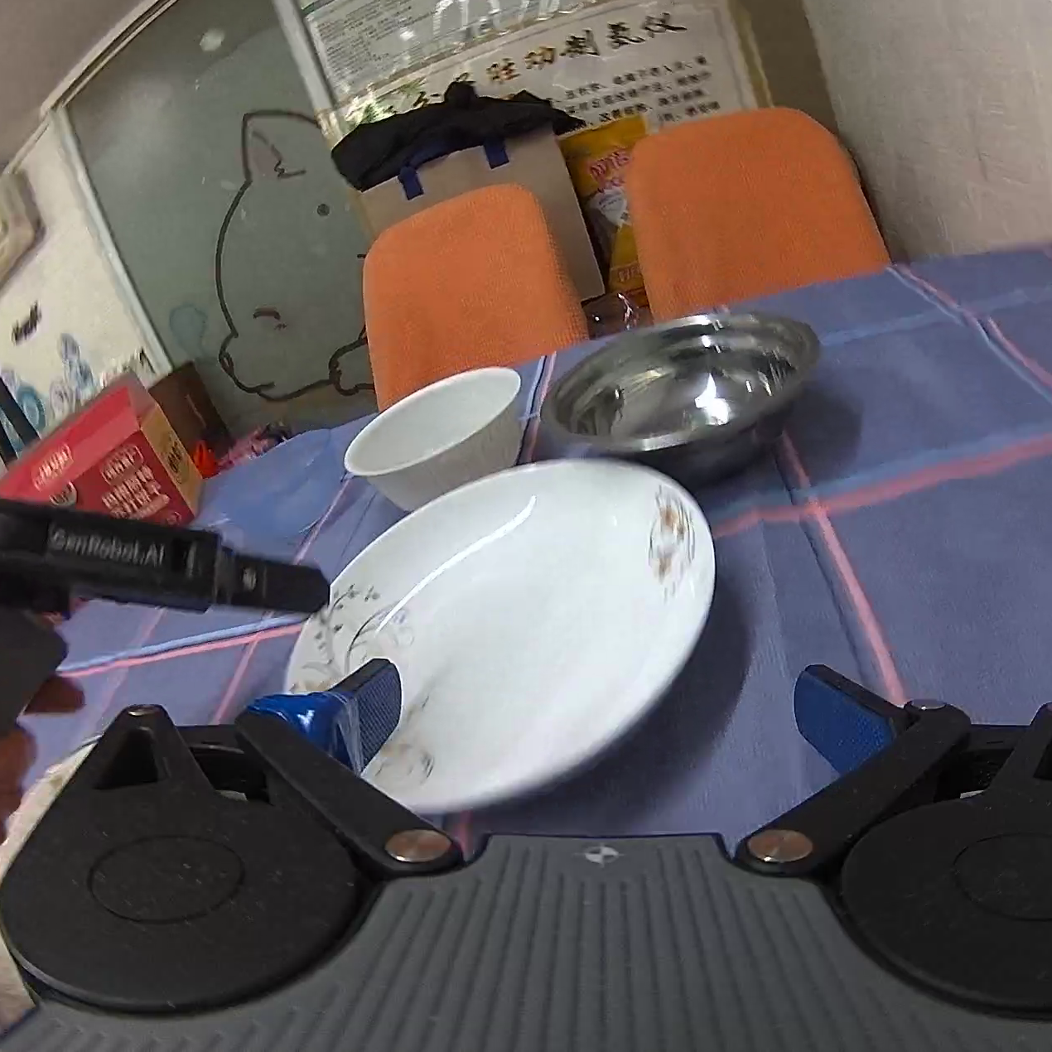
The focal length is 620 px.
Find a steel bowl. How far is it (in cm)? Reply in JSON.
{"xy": [695, 395], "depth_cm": 33.4}
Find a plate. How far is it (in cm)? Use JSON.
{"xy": [538, 605], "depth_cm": 26.0}
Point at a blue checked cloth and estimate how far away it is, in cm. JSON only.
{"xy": [1008, 504], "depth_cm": 21.7}
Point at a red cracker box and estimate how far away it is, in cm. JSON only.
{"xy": [115, 459], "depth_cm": 44.3}
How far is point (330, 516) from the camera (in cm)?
40.2
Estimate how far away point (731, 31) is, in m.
0.983
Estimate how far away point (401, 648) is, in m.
0.259
